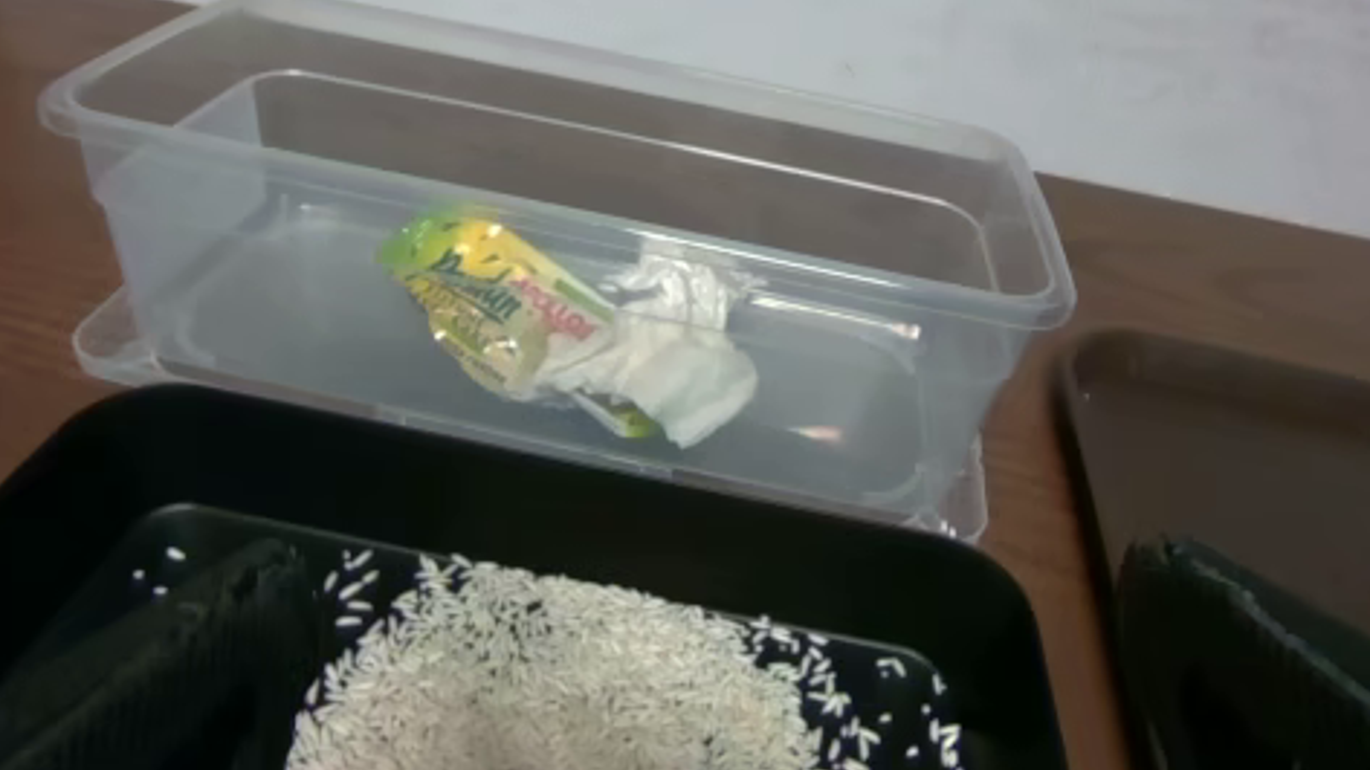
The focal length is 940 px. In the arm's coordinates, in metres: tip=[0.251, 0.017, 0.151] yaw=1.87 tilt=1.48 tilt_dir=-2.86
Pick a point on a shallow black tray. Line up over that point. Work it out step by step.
Shallow black tray: pixel (189, 467)
Where the gripper would land: below the image
Offset right in the image ≈ -0.131 m
Offset up in the image ≈ 0.142 m
Image right, in the arm's axes = (cos(yaw), sin(yaw)) = (cos(1.87), sin(1.87)) = (-0.295, 0.956)
Image up, in the arm's axes = (-sin(yaw), cos(yaw)) = (-0.956, -0.295)
Move = offset right × image right + offset up × image up = -0.131 × (-0.295, 0.956) + 0.142 × (-0.956, -0.295) = (-0.097, -0.167) m
Target = tip + move = (0.251, 0.017) + (-0.097, -0.167) = (0.154, -0.150) m
Distance to move = √((-0.097)² + (-0.167)²) = 0.193 m
Already lined up (within 0.02 m)? 0.193 ≥ 0.02, so no
